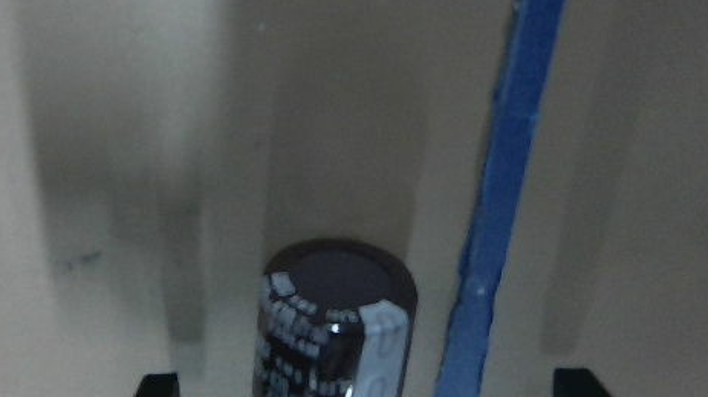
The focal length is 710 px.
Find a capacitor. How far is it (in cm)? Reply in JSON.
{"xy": [338, 300], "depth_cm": 12.9}
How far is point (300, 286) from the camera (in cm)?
13.3
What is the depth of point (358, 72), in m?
0.14
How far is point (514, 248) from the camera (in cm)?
14.8
